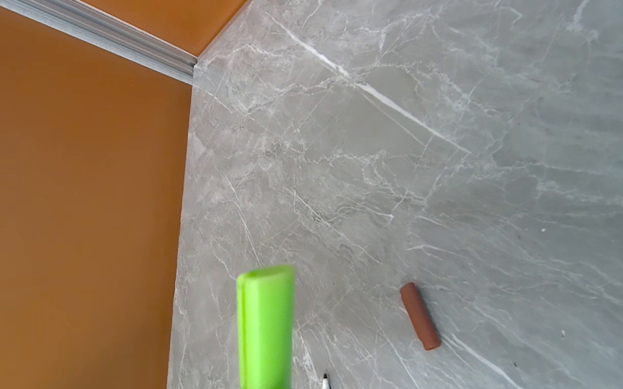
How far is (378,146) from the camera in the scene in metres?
0.311

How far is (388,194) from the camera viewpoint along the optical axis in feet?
0.965

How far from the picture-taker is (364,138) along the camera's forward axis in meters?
0.325

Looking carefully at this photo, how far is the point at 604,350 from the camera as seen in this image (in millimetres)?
186

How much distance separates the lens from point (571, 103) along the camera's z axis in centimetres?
21.9

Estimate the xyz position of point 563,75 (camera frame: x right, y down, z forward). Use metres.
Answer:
(0.144, -0.064, 0.225)

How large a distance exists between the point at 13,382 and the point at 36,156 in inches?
12.76

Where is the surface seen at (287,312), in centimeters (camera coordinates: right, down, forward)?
(-0.6, 2.4, 7.5)

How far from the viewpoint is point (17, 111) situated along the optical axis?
0.510m

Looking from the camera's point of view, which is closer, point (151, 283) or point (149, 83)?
point (151, 283)

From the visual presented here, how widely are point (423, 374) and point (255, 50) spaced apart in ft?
1.441

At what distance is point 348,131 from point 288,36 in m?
0.181

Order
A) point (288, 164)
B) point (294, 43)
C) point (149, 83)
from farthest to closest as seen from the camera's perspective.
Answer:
point (149, 83) → point (294, 43) → point (288, 164)

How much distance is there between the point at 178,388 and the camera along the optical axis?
0.498 m

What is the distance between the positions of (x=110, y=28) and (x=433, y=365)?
2.353 ft

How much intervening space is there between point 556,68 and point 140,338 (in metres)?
0.648

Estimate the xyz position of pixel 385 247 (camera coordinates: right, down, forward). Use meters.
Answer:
(0.057, 0.040, 0.287)

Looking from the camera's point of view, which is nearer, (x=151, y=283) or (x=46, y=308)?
(x=46, y=308)

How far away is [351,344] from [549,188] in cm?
17.5

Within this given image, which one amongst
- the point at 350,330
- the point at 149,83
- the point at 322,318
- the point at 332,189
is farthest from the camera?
the point at 149,83

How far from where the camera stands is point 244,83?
0.515 metres

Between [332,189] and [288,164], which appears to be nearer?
[332,189]

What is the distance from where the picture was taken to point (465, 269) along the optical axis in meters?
0.240
